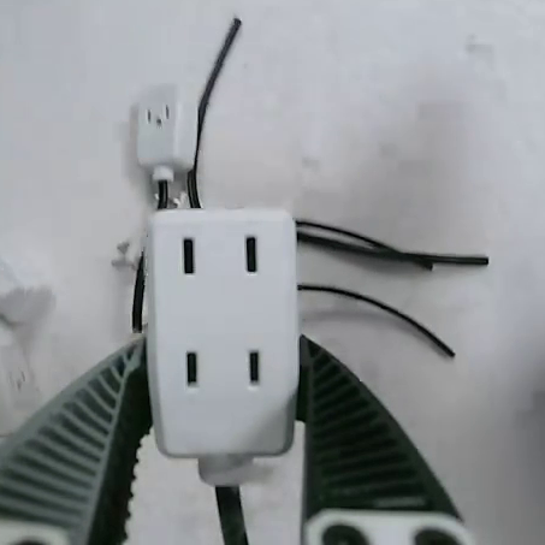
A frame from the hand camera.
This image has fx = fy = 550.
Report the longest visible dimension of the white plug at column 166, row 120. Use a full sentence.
The true length of the white plug at column 166, row 120, not its pixel size, is 5.0 centimetres.
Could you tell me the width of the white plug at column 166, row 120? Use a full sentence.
To grasp the white plug at column 166, row 120, the gripper must open about 3.1 centimetres.
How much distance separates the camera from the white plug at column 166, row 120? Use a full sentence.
Seen from the camera, the white plug at column 166, row 120 lies at a depth of 27.8 centimetres.
